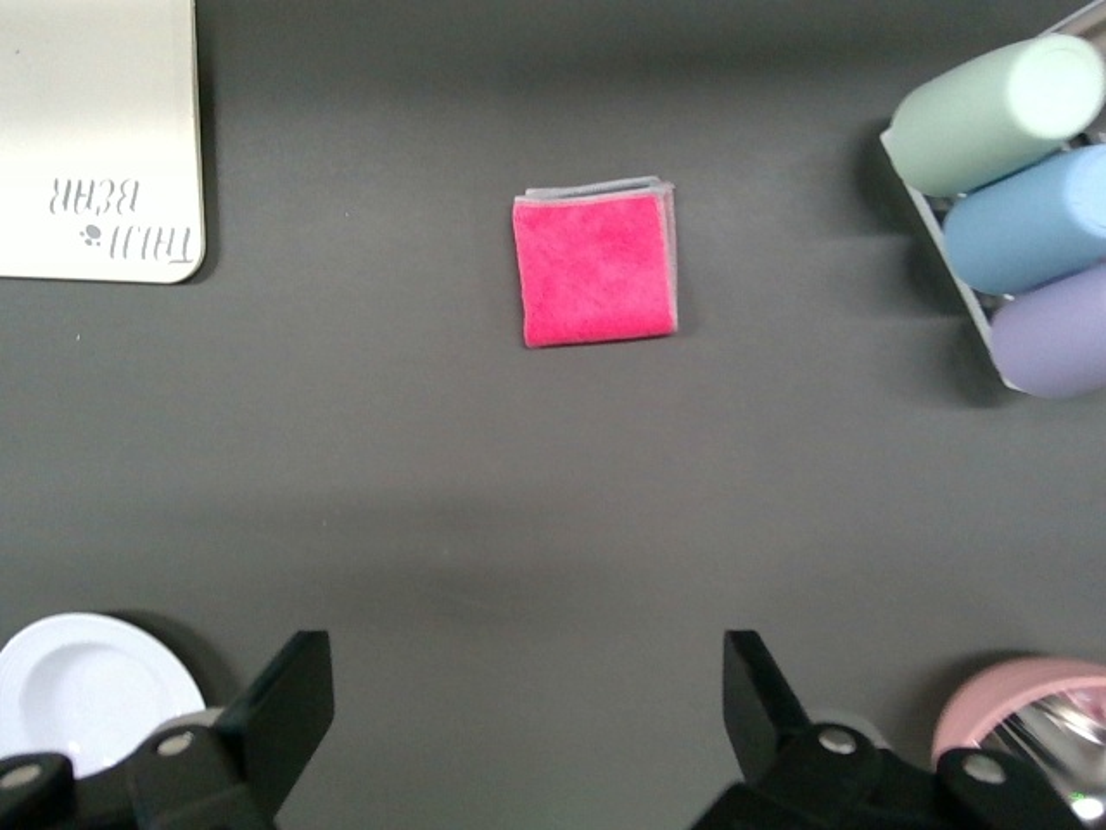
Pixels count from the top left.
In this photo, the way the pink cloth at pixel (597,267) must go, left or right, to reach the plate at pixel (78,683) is left.
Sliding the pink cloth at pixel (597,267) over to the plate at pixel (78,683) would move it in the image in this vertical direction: down.
